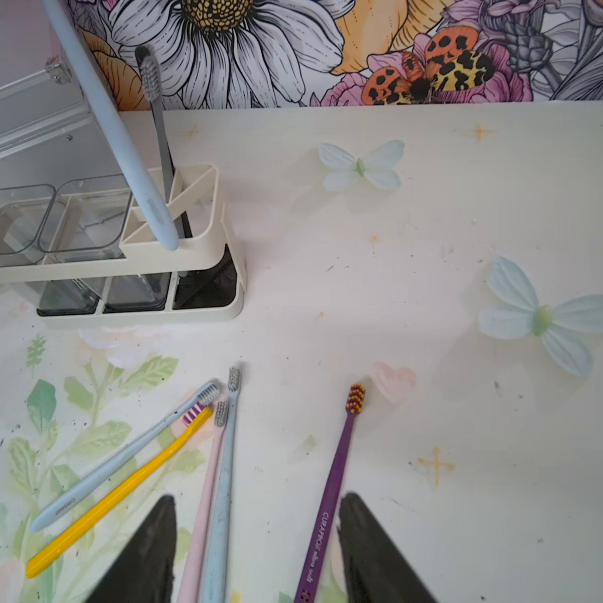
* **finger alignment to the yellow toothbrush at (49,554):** 6.5 inches left, 7.5 inches down
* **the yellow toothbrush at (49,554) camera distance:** 10.5 inches
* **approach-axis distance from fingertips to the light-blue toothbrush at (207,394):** 7.1 inches
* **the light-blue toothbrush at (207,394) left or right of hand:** Left
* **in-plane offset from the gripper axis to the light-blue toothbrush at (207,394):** 1.9 inches left, 4.3 inches down
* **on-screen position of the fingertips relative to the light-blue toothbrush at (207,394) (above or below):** Below
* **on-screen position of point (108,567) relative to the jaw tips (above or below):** Below
